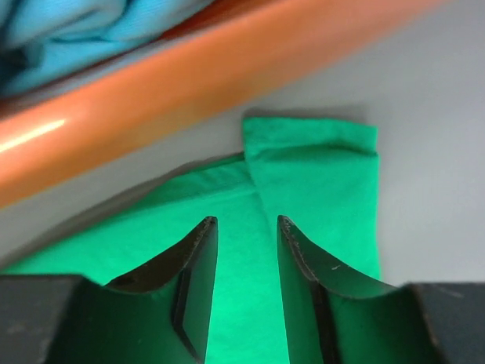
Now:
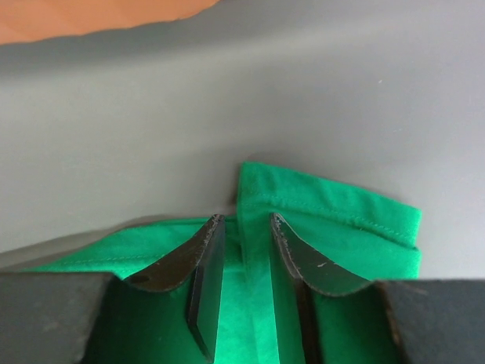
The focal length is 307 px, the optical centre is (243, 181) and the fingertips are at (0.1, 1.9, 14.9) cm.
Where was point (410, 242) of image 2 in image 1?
[371, 149]
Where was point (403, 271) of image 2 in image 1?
[367, 172]
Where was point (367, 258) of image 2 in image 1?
[341, 168]
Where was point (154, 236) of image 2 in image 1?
[191, 180]
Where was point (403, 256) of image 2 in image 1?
[367, 162]
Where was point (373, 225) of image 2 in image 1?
[343, 144]
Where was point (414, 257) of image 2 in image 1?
[374, 161]
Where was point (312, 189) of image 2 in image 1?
[296, 131]
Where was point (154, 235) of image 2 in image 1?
[191, 179]
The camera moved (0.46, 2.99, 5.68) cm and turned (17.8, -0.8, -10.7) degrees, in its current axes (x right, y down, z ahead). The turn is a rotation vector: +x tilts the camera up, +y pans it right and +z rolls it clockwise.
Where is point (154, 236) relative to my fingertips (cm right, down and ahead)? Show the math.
Same point in image 1: (191, 180)
Lens distortion: small
Without the rotation = (191, 180) rotated by (-17.8, 0.8, 10.7) degrees = (185, 268)
Parallax in y = 268 - 236 = 32 px
Pixels from centre = 268 - 181 = 87 px
Depth = (focal length * move down - pixels from centre * move ahead) / parallax = (307 * 2.99 - 87 * 5.68) / 32 = (917.93 - 494.16) / 32 = 423.77 / 32 = 13.2 cm
Right of the camera = (x - centre x) * depth / focal length = (154 - 243) * 13.2 / 307 = -3.8 cm
Down from the camera = (y - centre y) * depth / focal length = (236 - 181) * 13.2 / 307 = 2.4 cm
Offset = (right, down, depth) - fingertips = (-3.8, 2.4, 13.2) - (0.1, 1.9, 14.9) = (-3.9, 0.5, -1.7) cm
Would the fingertips close on that exact spot? maybe
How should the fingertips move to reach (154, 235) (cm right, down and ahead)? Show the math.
Same point in image 1: (191, 179)
Lens distortion: small
Without the rotation = (191, 179) rotated by (-17.8, 0.8, 10.7) degrees = (185, 267)
Parallax in y = 267 - 235 = 32 px
Pixels from centre = 267 - 181 = 86 px
Depth = (focal length * move down - pixels from centre * move ahead) / parallax = (307 * 2.99 - 86 * 5.68) / 32 = (917.93 - 488.48) / 32 = 429.45 / 32 = 13.4 cm
Right of the camera = (x - centre x) * depth / focal length = (154 - 243) * 13.4 / 307 = -3.9 cm
Down from the camera = (y - centre y) * depth / focal length = (235 - 181) * 13.4 / 307 = 2.4 cm
Offset = (right, down, depth) - fingertips = (-3.9, 2.4, 13.4) - (0.1, 1.9, 14.9) = (-4.0, 0.5, -1.5) cm
Would the fingertips close on that exact spot? maybe
